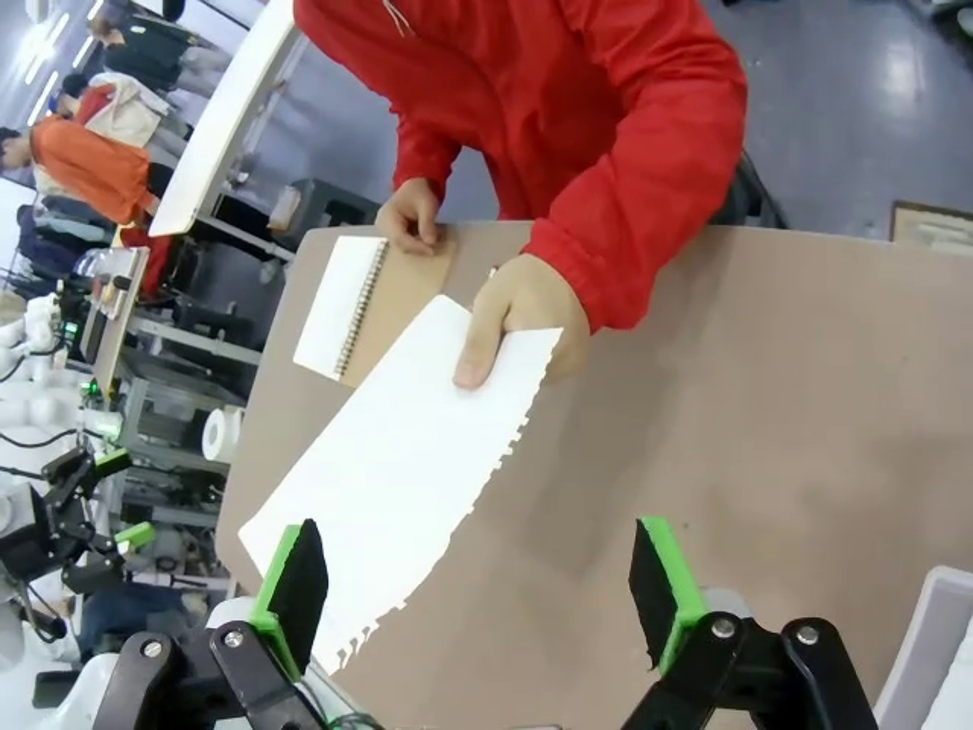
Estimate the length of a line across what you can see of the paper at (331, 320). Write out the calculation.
Actual span ~ 20.7 cm
Edge pixels: (315, 369), (361, 237)
Apparent span = sqrt((361 - 315)**2 + (369 - 237)**2) = 140 px
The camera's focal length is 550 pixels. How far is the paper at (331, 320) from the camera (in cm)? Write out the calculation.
Distance = focal length * actual span / apparent span = 550 * 20.7 / 140 = 81.3 cm
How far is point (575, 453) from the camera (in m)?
0.484
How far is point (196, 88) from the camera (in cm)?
401.8
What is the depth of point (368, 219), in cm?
238.9
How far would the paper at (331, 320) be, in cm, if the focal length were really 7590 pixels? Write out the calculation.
Distance = focal length * actual span / apparent span = 7590 * 20.7 / 140 = 1122.2 cm
